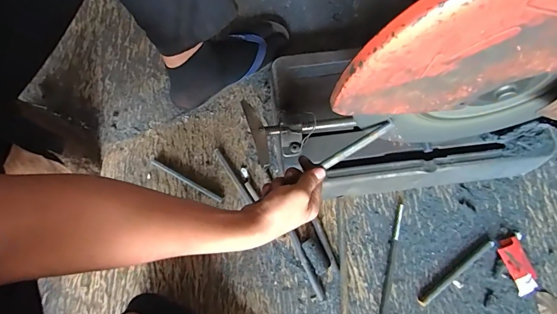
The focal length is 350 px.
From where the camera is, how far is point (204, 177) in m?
0.64

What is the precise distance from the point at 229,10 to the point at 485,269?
23.06 inches

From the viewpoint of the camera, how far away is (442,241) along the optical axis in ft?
1.94

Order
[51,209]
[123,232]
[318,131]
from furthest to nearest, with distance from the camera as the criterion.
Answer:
[318,131] → [123,232] → [51,209]

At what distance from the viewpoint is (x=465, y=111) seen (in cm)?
43.8

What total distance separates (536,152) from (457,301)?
274mm

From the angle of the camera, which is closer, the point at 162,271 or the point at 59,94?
the point at 162,271

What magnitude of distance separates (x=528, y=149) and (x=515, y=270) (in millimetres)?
196

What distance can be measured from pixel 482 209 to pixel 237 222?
0.46 meters

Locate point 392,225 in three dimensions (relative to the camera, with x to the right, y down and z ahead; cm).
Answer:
(19.6, 11.8, 60.0)

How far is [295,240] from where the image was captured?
592 millimetres

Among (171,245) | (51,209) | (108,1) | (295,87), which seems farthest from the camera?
(108,1)

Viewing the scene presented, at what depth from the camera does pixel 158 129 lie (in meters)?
0.68

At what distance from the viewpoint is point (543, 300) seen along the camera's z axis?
1.800 feet

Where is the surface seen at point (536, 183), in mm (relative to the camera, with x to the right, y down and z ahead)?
(458, 48, 616)

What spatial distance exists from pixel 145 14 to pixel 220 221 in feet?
1.02

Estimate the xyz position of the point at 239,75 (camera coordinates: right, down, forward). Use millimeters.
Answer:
(-74, -153, 660)

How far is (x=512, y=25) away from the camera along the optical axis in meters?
0.26

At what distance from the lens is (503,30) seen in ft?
0.85

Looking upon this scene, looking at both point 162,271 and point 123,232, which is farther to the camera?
point 162,271

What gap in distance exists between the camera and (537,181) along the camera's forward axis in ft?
2.02

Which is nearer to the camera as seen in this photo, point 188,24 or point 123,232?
point 123,232

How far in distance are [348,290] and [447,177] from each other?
253 mm
